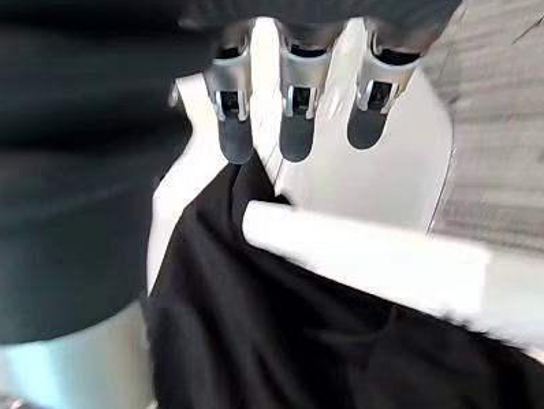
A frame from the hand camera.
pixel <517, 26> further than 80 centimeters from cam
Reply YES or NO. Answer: YES
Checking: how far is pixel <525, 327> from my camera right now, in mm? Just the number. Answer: 172
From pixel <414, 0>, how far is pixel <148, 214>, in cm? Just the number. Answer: 5.6
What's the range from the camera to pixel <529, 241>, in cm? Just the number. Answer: 77.5
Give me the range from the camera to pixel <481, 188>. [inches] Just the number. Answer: 34.7
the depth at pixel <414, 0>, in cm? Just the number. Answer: 7.2
